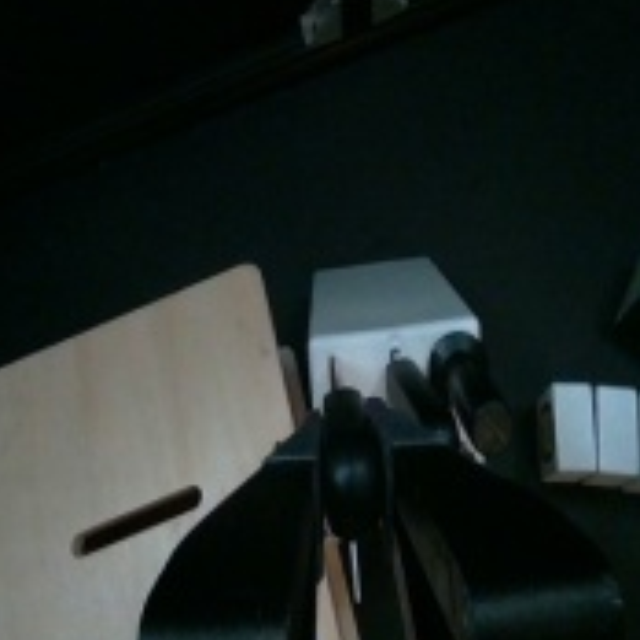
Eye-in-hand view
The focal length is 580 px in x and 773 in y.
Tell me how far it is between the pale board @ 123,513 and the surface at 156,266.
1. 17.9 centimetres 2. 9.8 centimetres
1
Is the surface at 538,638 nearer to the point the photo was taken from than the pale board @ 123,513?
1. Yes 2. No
1
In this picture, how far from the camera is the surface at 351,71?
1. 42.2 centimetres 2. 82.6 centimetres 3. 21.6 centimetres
1
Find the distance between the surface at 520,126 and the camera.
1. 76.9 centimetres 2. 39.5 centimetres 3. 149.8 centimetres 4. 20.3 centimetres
2
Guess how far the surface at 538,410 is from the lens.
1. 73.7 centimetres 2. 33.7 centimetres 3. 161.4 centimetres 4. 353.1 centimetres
2
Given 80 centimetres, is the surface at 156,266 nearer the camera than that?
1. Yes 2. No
1
